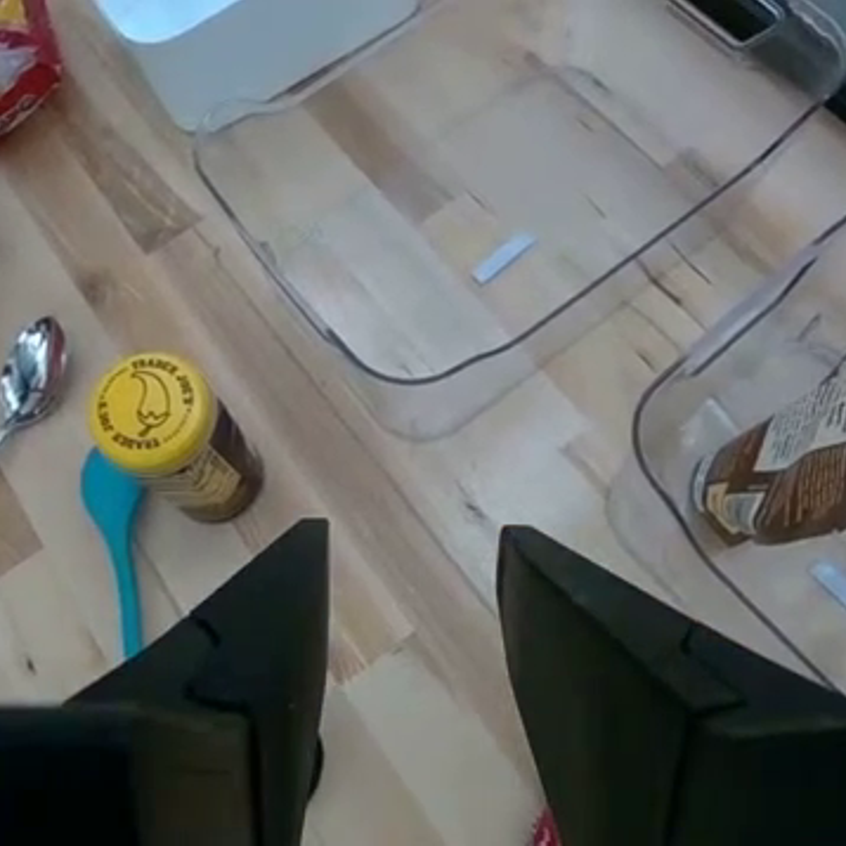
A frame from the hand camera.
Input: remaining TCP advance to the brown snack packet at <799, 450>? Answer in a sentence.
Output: Along where the gripper points, the separation between its tips and the brown snack packet at <799, 450> is 17.4 cm.
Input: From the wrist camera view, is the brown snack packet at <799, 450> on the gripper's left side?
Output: No
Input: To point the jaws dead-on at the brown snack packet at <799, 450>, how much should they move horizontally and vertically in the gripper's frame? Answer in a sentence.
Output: To line the gripper up with the brown snack packet at <799, 450> in its own frame, it should move 16.2 cm right and 5.5 cm down.
